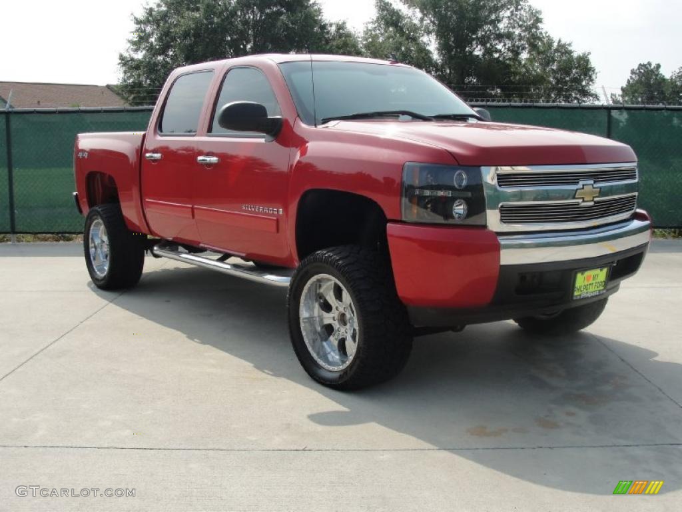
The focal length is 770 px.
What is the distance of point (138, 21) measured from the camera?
4991 centimetres

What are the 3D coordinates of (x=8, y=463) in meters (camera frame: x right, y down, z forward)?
(-1.50, 0.94, 3.47)

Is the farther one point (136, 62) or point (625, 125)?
point (136, 62)

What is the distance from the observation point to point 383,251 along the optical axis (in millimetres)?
4570

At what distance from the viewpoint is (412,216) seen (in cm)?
390

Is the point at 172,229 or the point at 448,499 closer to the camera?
the point at 448,499

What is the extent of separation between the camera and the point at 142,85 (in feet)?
159

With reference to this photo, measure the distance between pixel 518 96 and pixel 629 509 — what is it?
47.8 m

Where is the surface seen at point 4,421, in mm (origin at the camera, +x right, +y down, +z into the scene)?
(-1740, 857, 3977)

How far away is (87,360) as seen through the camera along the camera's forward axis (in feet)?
16.6

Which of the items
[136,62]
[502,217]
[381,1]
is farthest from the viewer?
[381,1]

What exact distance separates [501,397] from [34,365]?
295cm

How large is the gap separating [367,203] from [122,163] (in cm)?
305

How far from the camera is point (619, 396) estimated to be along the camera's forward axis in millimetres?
4371

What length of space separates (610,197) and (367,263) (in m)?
1.44

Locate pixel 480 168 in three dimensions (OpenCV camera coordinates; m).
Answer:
(0.69, -0.44, 3.82)

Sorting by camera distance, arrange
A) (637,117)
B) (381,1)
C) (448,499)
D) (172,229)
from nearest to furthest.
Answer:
(448,499) < (172,229) < (637,117) < (381,1)

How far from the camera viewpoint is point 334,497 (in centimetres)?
318

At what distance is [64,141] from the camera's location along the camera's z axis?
35.2ft

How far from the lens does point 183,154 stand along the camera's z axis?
5.82 meters

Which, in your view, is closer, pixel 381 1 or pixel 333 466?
pixel 333 466

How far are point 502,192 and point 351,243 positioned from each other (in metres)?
1.29

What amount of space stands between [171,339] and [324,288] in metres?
1.62
